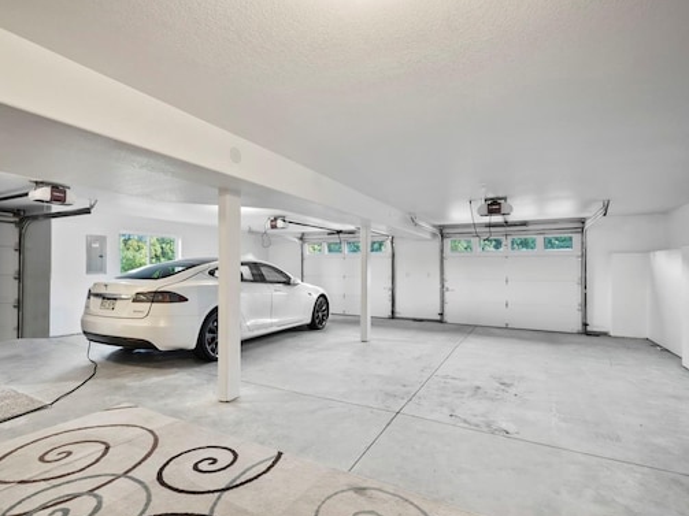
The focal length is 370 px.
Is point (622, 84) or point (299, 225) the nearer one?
point (622, 84)

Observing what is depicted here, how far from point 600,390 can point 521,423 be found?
5.05 ft

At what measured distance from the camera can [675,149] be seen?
341 cm

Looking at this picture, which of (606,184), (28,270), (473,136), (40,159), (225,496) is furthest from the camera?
(28,270)

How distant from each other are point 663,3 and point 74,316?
27.8 feet

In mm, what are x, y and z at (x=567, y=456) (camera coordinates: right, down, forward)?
(1486, 1337, 2574)

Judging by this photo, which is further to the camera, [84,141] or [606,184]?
[606,184]

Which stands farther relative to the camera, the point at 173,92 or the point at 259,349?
the point at 259,349

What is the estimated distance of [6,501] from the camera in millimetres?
1801

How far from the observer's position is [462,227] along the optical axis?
8.91m

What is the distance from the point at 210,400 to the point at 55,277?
529 centimetres

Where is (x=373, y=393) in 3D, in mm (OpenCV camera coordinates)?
(273, 1360, 3702)

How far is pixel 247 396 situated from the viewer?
11.5 ft

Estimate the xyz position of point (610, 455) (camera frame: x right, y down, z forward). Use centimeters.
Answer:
(178, 134, 262)

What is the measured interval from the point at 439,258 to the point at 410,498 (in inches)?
297

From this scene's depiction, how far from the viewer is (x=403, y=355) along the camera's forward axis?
17.9 ft

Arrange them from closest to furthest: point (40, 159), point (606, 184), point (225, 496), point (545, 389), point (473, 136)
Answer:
point (225, 496)
point (40, 159)
point (473, 136)
point (545, 389)
point (606, 184)

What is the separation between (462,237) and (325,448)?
7.25m

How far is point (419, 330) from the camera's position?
7728 millimetres

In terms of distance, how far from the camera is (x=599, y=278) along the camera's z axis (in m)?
7.70

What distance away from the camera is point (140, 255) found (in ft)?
26.3

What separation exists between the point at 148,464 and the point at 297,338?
13.9 ft

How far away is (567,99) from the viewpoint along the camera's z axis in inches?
94.4
